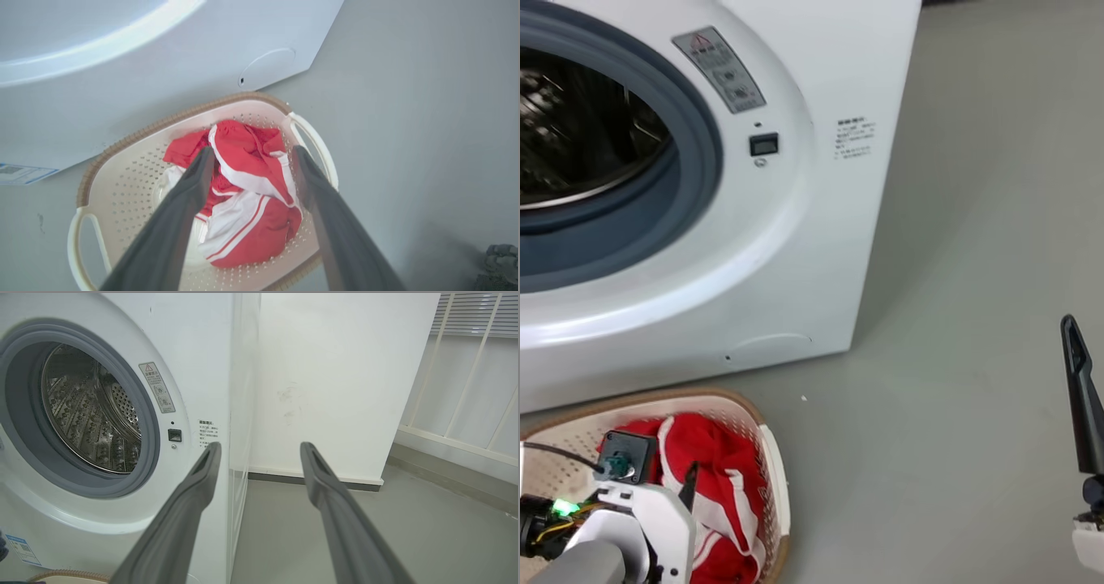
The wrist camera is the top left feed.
Say the depth of the basket at (121, 189). (Unit: inches) Roughly is fine.

11 inches

From this vantage point, how far off is the clothes at (250, 194) (inches)? Roughly is fine.

12 inches

Let me know how far beyond the spot at (119, 171) the spot at (91, 260) sits along the viewing direction. (Unit: inches) Roughly is fine.

3 inches

Of the spot at (369, 42) and the spot at (192, 50), which one is farther from the camera?

the spot at (369, 42)

Range to the spot at (173, 78) (inches)? Roughly is fine.

10 inches

Is the spot at (259, 190) farther from the camera than the spot at (356, 191)?

nope

If I drew a straight line from the clothes at (250, 194) to the basket at (121, 189), how long would it be (inches)? Roughly is fine.

7 inches

